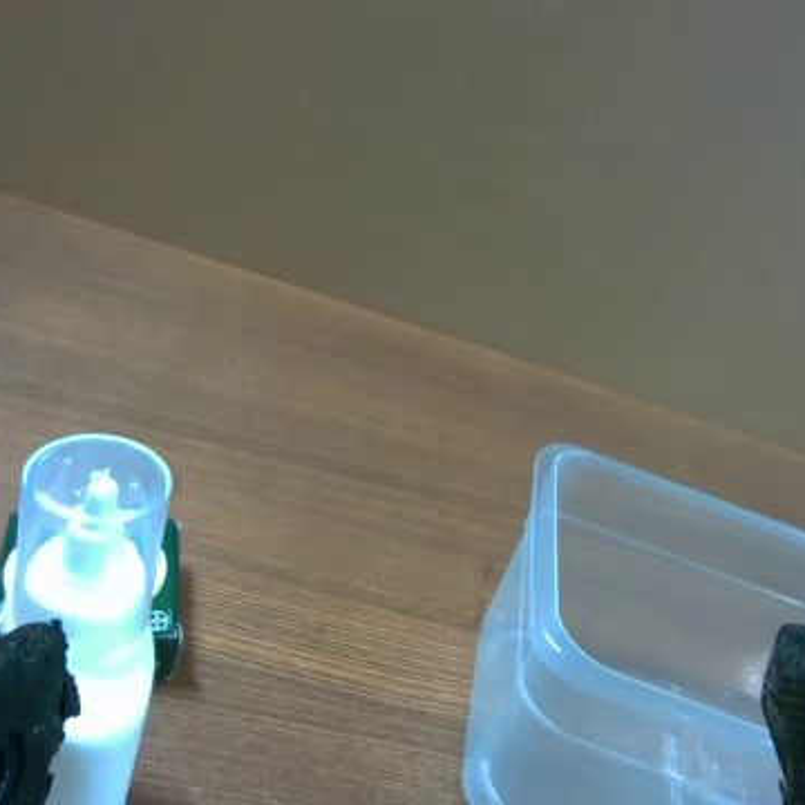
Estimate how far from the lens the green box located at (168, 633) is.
26.0 centimeters
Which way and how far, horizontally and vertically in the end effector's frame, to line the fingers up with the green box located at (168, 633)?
Left by 9.0 centimeters, then down by 11.7 centimeters
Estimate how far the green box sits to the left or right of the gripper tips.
Left by 9.0 centimeters
